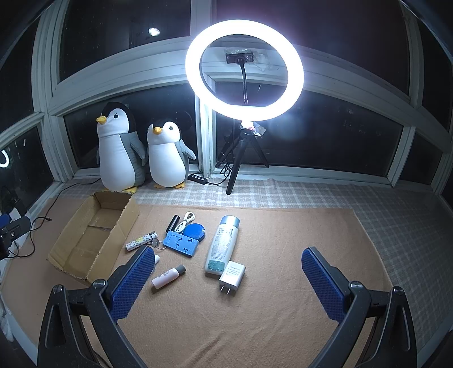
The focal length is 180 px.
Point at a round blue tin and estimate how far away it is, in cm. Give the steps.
Pixel: (195, 231)
Edge pixels: (185, 226), (205, 235)
Size in pixels = √((205 - 185)² + (235 - 226)²) = 22 px
True size ≈ 5.0 cm
Depth = focal length · true size / size in pixels = 180 · 5.0 / 22 = 40.9 cm
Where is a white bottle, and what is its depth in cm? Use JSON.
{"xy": [223, 244], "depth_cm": 34.6}
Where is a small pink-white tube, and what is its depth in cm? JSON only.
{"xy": [167, 277], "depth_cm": 28.8}
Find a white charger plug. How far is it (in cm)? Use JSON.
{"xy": [232, 275], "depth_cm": 29.3}
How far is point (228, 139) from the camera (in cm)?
54.4
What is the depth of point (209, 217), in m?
0.44
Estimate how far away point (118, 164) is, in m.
0.46
